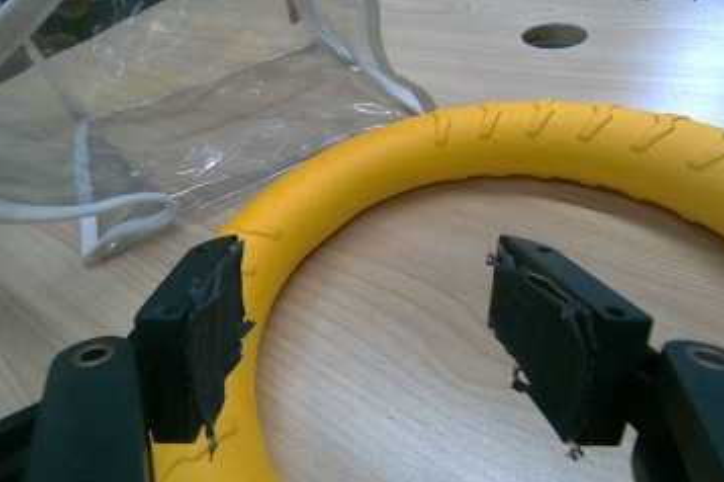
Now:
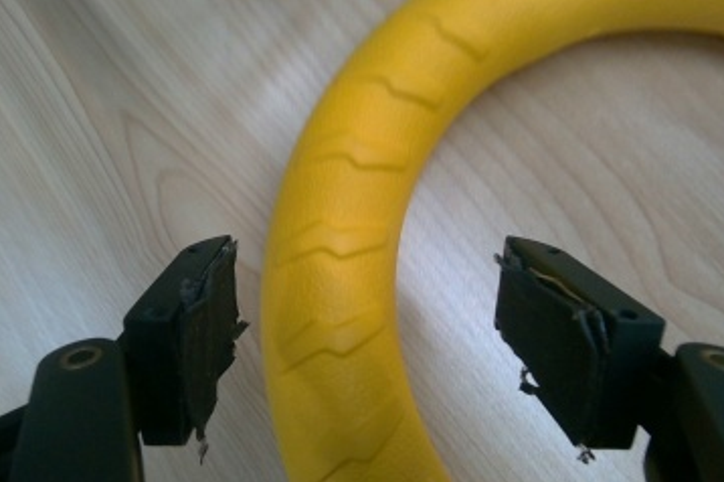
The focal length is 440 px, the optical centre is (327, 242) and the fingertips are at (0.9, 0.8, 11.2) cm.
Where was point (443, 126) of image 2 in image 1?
[281, 279]
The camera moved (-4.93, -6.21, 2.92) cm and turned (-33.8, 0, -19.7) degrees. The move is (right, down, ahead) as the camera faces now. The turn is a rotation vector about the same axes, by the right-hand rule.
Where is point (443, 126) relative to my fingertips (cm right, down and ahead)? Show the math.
Match in image 1: (281, 279)
Lens distortion: small
Without the rotation = (281, 279) rotated by (33.8, 0, 19.7) degrees = (313, -18)
Parallax in y = -18 - 126 = -144 px
Pixels from centre = -18 - 242 = -260 px
Depth = (focal length × move down - pixels from centre × move ahead) / parallax = (440 × (-6.21) - (-260) × 2.92) / (-144) = (-2732.4 - (-759.2)) / (-144) = -1973.2 / (-144) = 13.7 cm
Right of the camera = (x - centre x) × depth / focal length = (443 - 327) × 13.7 / 440 = 3.6 cm
Down from the camera = (y - centre y) × depth / focal length = (126 - 242) × 13.7 / 440 = -3.6 cm
From the fingertips = (right, down, depth) - fingertips = (3.6, -3.6, 13.7) - (0.9, 0.8, 11.2) = (2.7, -4.4, 2.5) cm
Between the fingers? no
